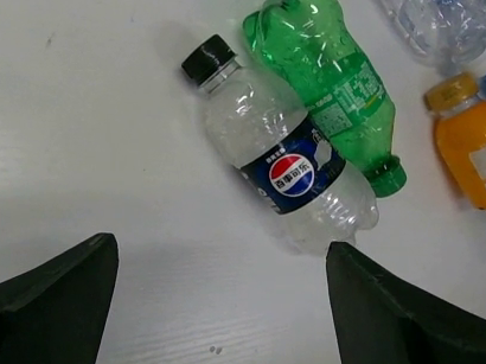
Scanning the image left to right, which of the green bottle @ [298, 34] or the white cap @ [481, 65] would the arm reach last?
The white cap
A bar sliding in from the left side of the image would reach which one last, the white cap @ [481, 65] or the green bottle @ [298, 34]?
The white cap
